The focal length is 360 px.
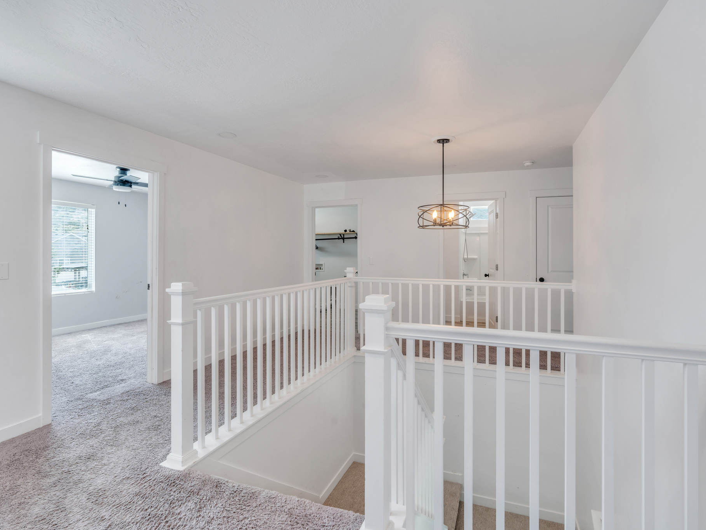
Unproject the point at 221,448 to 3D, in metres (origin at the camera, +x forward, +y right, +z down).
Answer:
(2.10, -0.77, 1.07)

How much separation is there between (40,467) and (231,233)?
2.60 metres

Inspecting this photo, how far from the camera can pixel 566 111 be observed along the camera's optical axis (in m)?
2.68

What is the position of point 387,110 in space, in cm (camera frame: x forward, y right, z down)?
(269, 26, -116)

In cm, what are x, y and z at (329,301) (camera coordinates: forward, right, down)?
(346, -22, 35)

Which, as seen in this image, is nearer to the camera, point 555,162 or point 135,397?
point 135,397

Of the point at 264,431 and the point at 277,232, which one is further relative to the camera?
the point at 277,232

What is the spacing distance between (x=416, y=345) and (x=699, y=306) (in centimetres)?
321

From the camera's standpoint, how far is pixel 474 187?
4.76 metres

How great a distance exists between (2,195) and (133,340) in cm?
309

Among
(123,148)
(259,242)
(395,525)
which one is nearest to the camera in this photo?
(395,525)

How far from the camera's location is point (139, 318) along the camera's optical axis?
642cm

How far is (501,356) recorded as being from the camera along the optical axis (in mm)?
1164

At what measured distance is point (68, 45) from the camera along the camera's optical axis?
1.88 meters

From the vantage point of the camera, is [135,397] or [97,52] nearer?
[97,52]

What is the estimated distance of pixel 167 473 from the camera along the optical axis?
6.16ft

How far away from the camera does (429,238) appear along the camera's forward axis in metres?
4.96

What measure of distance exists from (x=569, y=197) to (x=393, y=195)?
2220mm

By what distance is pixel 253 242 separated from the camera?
176 inches

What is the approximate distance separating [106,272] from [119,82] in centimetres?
455

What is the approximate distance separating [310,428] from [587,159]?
3.20 metres

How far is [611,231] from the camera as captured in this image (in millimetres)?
2273

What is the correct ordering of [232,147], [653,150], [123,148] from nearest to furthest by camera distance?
[653,150]
[123,148]
[232,147]
